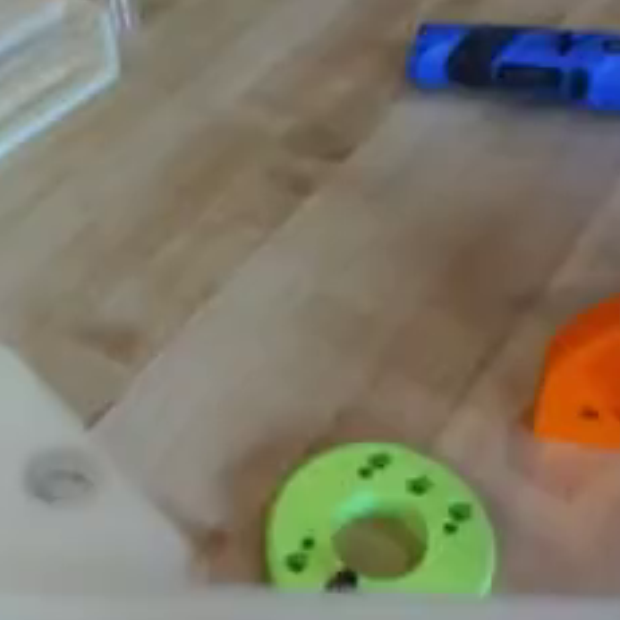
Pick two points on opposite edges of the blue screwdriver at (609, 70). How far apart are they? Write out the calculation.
Physical size ≈ 4.7 cm
Edges: (606, 112), (612, 32)
Size in the image = √((612 − 606)² + (112 − 32)²) = 80 px
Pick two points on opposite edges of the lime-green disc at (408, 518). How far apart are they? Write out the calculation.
Physical size ≈ 8.7 cm
Edges: (269, 515), (487, 520)
Size in the image = √((487 − 269)² + (520 − 515)²) = 218 px
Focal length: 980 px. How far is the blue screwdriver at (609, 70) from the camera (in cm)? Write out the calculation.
Distance from the camera = focal length × physical size / size in the image = 980 × 4.7 / 80 = 57.6 cm
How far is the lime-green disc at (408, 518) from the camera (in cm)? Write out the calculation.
Distance from the camera = focal length × physical size / size in the image = 980 × 8.7 / 218 = 39.1 cm
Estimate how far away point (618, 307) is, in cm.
39.9
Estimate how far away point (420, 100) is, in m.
0.623
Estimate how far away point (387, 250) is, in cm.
53.5
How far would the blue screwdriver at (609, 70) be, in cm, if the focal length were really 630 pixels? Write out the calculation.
Distance from the camera = focal length × physical size / size in the image = 630 × 4.7 / 80 = 37.0 cm
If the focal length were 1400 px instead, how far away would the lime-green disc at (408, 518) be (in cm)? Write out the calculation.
Distance from the camera = focal length × physical size / size in the image = 1400 × 8.7 / 218 = 55.9 cm
